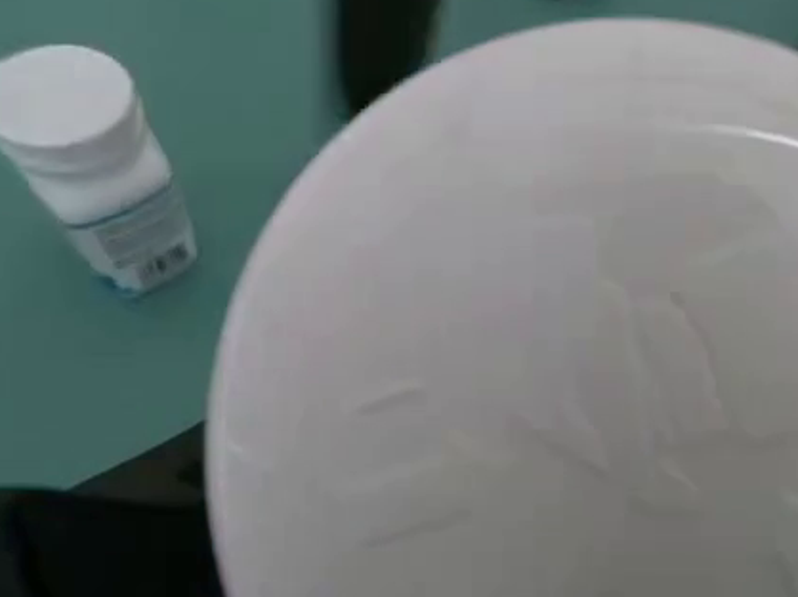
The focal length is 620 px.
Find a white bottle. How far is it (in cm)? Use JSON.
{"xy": [58, 100], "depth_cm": 17.4}
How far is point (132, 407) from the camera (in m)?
0.22
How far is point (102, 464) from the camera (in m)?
0.21
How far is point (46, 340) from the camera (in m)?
0.22
